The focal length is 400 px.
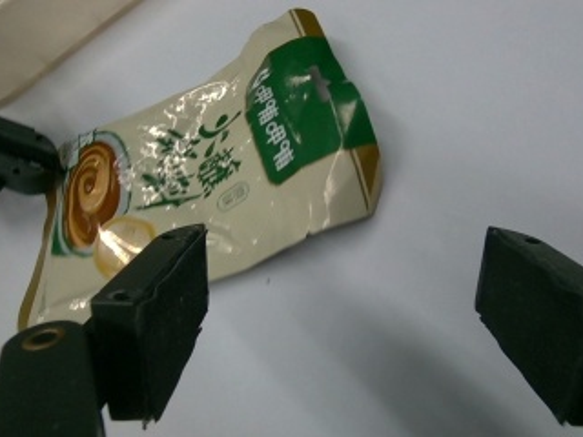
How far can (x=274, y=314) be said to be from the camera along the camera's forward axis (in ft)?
0.501

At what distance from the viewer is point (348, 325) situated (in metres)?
0.141

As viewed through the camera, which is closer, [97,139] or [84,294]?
[84,294]

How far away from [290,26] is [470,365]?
0.167 metres

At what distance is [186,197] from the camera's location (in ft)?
0.593

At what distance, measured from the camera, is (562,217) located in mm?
135

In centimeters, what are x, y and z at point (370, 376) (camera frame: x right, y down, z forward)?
(2.6, 5.2, 13.0)

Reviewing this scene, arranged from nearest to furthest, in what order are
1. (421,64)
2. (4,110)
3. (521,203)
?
(521,203), (421,64), (4,110)

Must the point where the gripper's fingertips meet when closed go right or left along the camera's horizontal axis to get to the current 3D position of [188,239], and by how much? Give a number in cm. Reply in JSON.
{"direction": "left", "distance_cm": 3.5}

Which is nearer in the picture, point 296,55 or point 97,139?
point 296,55

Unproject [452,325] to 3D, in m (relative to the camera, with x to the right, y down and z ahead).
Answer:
(0.054, 0.035, 0.130)

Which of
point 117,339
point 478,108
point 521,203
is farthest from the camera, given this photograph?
point 478,108

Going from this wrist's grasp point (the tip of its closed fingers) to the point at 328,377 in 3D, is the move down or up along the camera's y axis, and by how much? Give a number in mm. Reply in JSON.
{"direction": "down", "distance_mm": 48}

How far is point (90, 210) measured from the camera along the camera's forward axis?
0.188 metres

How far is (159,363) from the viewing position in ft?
0.229

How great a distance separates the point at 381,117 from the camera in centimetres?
18.5

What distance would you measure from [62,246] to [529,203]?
7.89 inches

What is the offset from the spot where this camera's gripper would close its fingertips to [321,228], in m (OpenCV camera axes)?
(-0.001, -0.003, 0.040)

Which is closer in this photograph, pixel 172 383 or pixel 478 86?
pixel 172 383

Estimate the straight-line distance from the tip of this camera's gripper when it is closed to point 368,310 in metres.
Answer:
0.042

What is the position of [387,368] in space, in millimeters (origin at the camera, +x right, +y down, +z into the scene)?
(32, 50, 130)

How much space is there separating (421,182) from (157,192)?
0.383 ft

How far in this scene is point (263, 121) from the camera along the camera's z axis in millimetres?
175

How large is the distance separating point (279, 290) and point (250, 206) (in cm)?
3.7

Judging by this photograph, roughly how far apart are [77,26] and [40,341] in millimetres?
313

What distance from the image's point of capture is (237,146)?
0.590 feet

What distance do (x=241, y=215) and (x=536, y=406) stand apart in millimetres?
120
